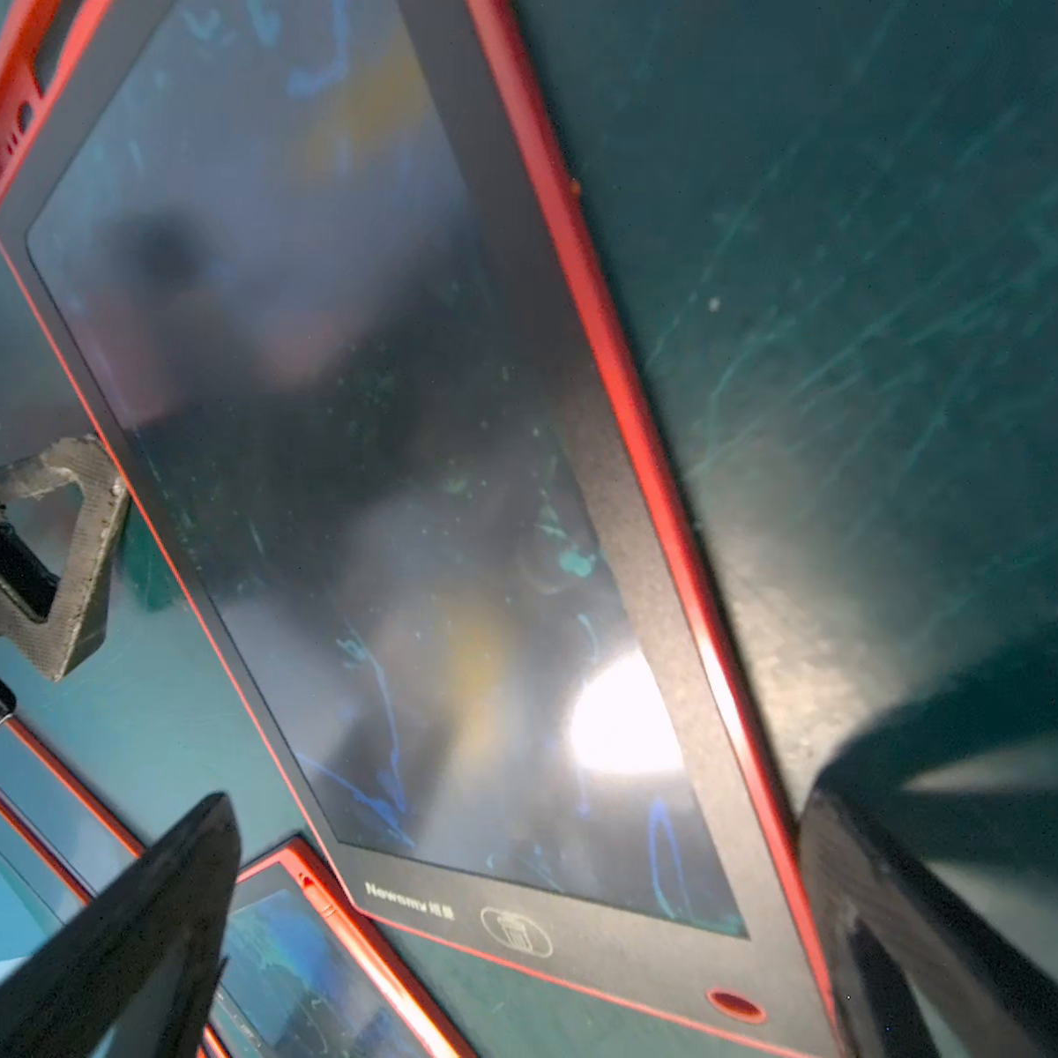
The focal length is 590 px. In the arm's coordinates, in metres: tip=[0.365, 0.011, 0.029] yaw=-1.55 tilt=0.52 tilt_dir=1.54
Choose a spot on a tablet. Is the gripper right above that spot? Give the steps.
Tablet: at (272, 189)
Spot straight below the gripper: (587, 749)
Offset right in the picture ≈ -0.062 m
Offset up in the picture ≈ 0.088 m
Picture right, in the arm's axes = (cos(yaw), sin(yaw)) = (cos(-1.55), sin(-1.55)) = (0.021, -1.000)
Picture up, in the arm's axes = (-sin(yaw), cos(yaw)) = (1.000, 0.021)
Move = offset right * picture right + offset up * picture up = -0.062 * (0.021, -1.000) + 0.088 * (1.000, 0.021) = (0.087, 0.064) m
Goal = tip + move = (0.365, 0.011) + (0.087, 0.064) = (0.452, 0.075) m
Length of the move = sqrt(0.087^2 + 0.064^2) = 0.108 m
Lined up (within 0.02 m)? 0.108 >= 0.02, so no
